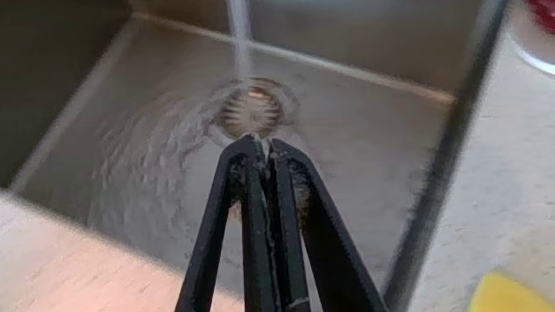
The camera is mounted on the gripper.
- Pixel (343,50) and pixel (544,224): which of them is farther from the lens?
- Pixel (343,50)
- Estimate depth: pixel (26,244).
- 42.9 cm
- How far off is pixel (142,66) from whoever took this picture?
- 79.9 cm
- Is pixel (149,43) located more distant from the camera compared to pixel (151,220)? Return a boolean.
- True
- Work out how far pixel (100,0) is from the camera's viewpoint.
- 75.1 cm
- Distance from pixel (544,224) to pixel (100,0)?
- 59.4 cm
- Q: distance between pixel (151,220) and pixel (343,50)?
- 31.1 cm
